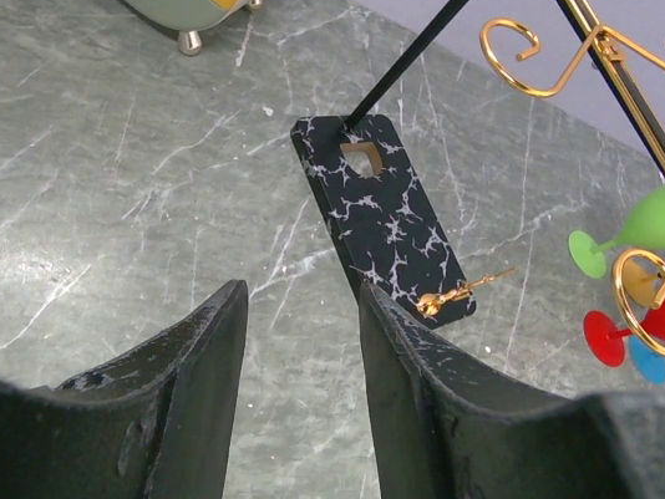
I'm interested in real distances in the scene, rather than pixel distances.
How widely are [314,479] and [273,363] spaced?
0.10 metres

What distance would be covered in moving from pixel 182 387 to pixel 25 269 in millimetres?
347

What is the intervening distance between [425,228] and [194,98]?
28.8cm

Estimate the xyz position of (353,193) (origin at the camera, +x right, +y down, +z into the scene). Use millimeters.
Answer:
(22, -60, 524)

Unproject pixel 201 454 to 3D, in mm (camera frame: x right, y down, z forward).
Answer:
(-27, 42, 98)

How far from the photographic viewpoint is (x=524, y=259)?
650mm

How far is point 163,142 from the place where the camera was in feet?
1.51

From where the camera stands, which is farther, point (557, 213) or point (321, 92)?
point (557, 213)

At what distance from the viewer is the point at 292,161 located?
20.76 inches

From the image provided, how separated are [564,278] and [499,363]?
0.644 feet

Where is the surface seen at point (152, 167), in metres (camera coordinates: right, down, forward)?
(-0.168, -0.077, 0.443)

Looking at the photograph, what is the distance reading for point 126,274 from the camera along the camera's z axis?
15.54 inches

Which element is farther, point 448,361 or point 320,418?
point 320,418

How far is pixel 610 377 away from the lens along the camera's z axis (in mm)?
637

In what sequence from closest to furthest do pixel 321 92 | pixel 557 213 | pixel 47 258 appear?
pixel 47 258, pixel 321 92, pixel 557 213

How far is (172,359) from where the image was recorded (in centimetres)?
8.5

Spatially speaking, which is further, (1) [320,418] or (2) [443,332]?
(2) [443,332]

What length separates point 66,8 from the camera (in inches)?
18.33

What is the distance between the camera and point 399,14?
72.9cm

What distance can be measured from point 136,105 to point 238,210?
0.473 ft

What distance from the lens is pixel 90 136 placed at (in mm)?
425

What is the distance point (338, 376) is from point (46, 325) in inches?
9.72

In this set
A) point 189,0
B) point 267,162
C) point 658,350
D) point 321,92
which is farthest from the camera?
point 321,92
